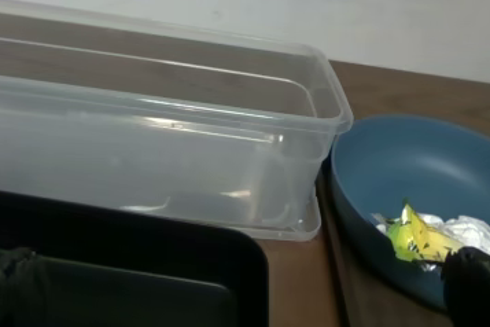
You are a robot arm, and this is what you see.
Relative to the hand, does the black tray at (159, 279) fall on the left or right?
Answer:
left
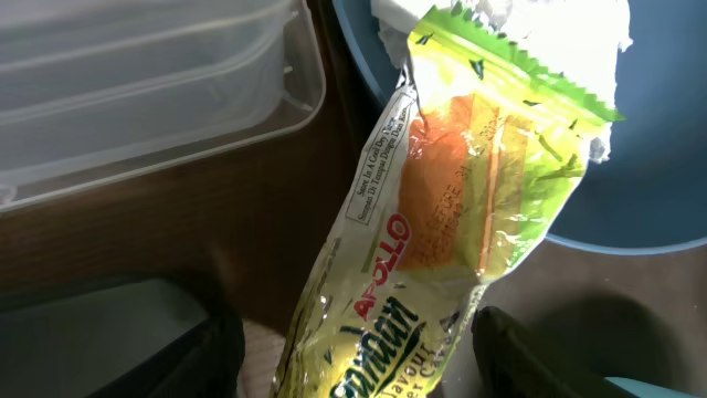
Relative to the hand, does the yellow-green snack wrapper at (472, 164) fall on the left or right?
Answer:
right
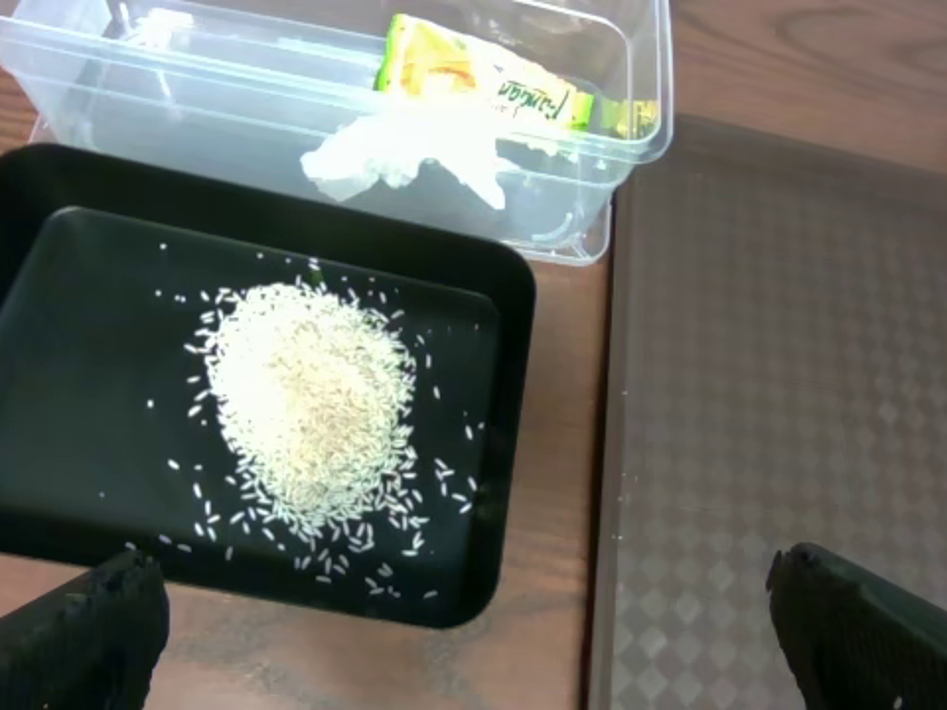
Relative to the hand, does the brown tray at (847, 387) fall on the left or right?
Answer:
right
